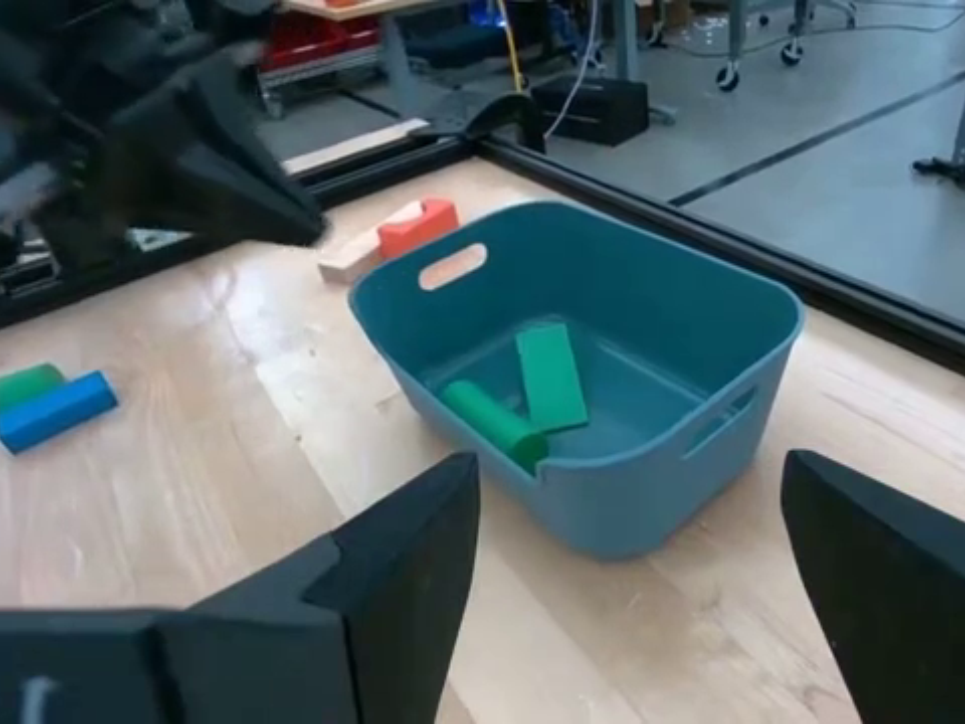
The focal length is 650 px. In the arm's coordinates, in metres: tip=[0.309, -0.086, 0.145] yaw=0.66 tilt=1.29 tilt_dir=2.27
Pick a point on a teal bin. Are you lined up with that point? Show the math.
Teal bin: at (736, 330)
Going straight down, the gripper lands: below the image
Offset right in the image ≈ 0.059 m
Offset up in the image ≈ 0.186 m
Image right, in the arm's axes = (cos(yaw), sin(yaw)) = (cos(0.66), sin(0.66)) = (0.790, 0.613)
Image up, in the arm's axes = (-sin(yaw), cos(yaw)) = (-0.613, 0.790)
Move = offset right × image right + offset up × image up = 0.059 × (0.790, 0.613) + 0.186 × (-0.613, 0.790) = (-0.067, 0.183) m
Target = tip + move = (0.309, -0.086) + (-0.067, 0.183) = (0.242, 0.097) m
Distance to move = √((-0.067)² + 0.183²) = 0.195 m
Lined up (within 0.02 m)? 0.195 ≥ 0.02, so no
